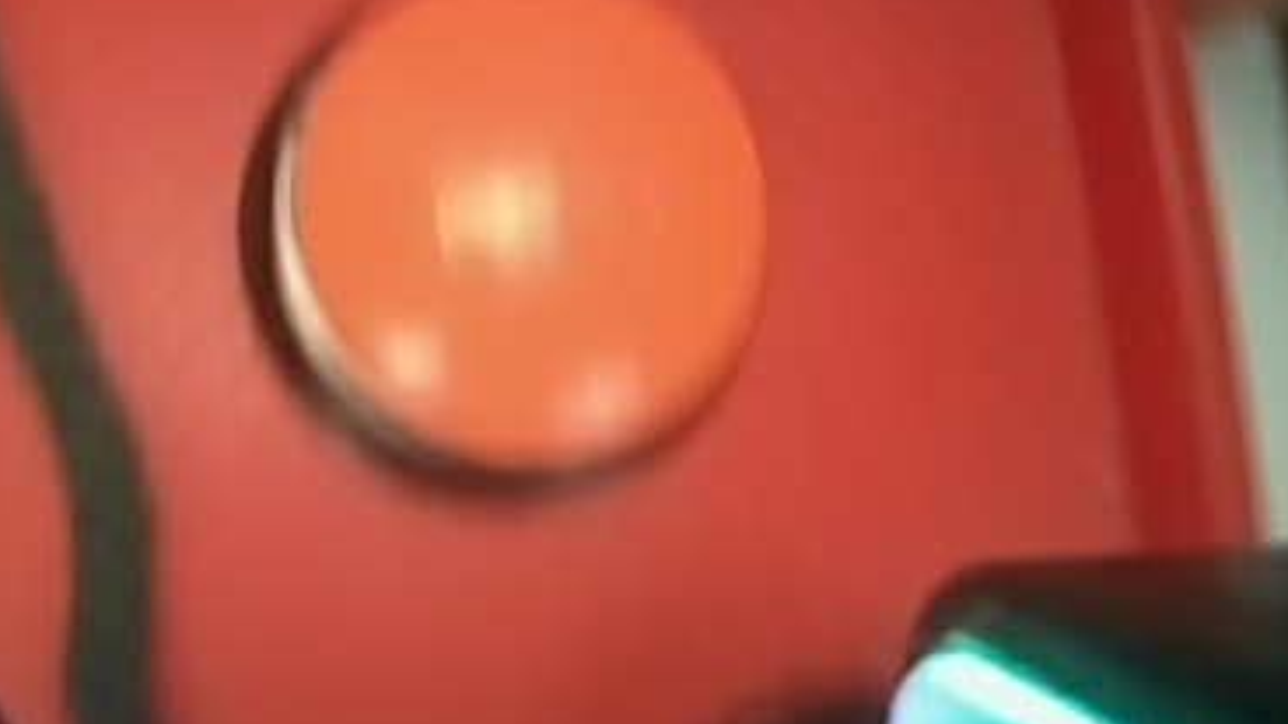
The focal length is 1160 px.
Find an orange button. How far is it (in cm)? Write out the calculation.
Pixel: (516, 187)
Opposite edges: (274, 213), (764, 213)
Size in pixels = 764 - 274 = 490 px
True size ~ 7.2 cm
Distance = focal length * true size / size in pixels = 1160 * 7.2 / 490 = 17.0 cm
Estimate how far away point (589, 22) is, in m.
0.17
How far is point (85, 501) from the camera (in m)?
0.18
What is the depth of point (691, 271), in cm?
16.9
